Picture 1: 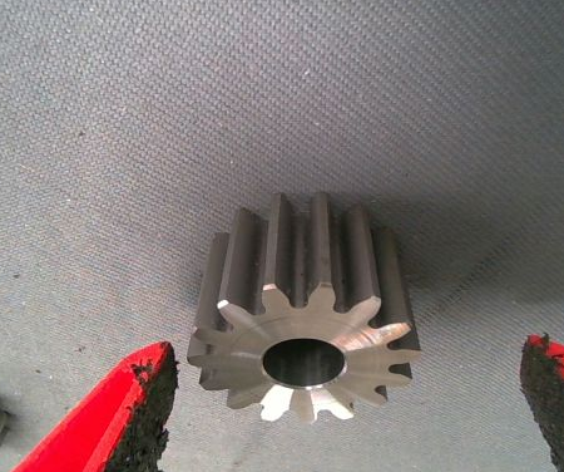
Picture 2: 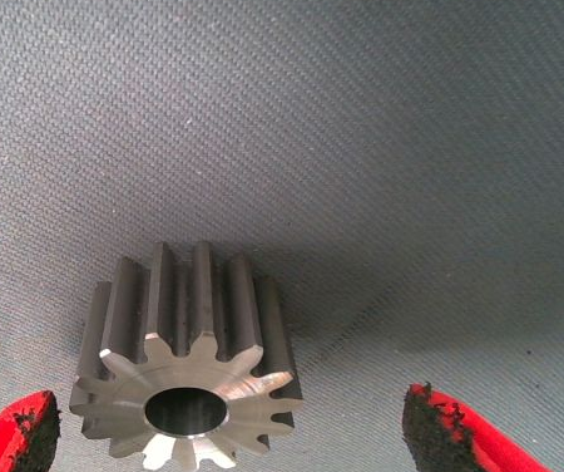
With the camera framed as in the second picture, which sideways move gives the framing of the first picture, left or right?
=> left
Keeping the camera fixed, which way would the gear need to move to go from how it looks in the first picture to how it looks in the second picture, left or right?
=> left
